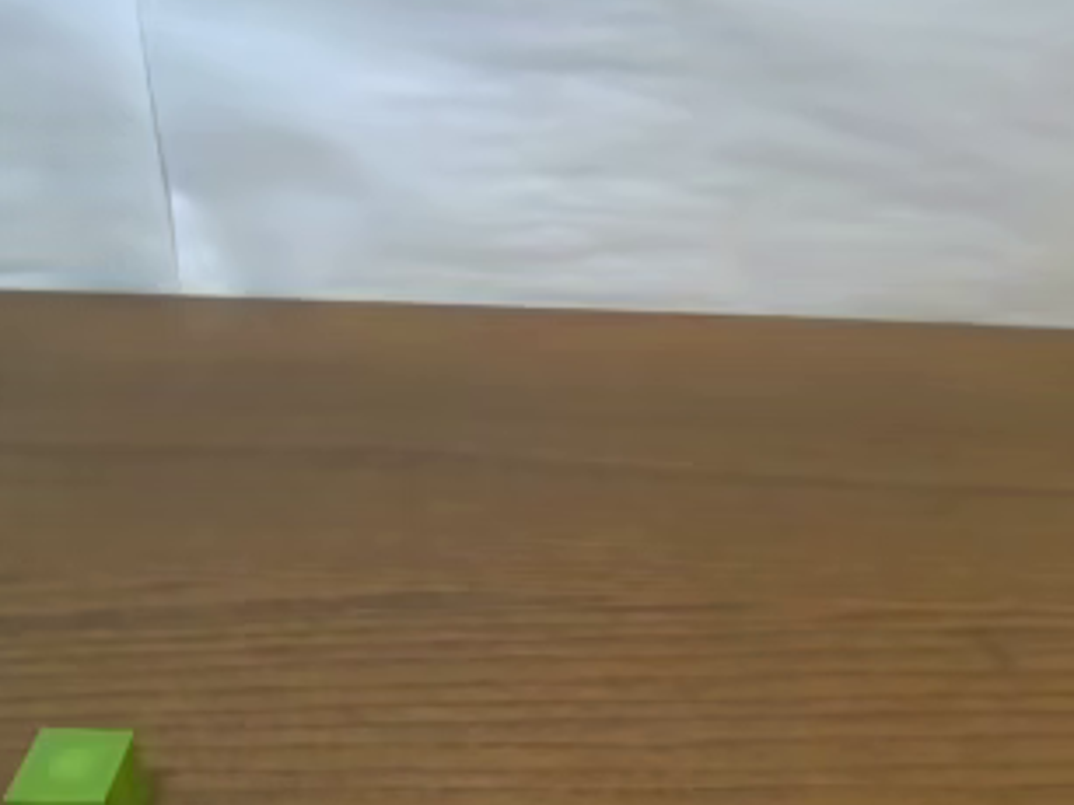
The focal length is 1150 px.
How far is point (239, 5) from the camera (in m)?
0.55
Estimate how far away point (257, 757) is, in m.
0.34
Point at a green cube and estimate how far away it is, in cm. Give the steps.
Location: (78, 785)
Edges: (5, 798), (148, 798)
Span in the image = 148 - 5 = 143 px
Physical span ≈ 3.6 cm
Depth = focal length * physical span / span in the image = 1150 * 3.6 / 143 = 29.0 cm
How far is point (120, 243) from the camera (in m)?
0.62
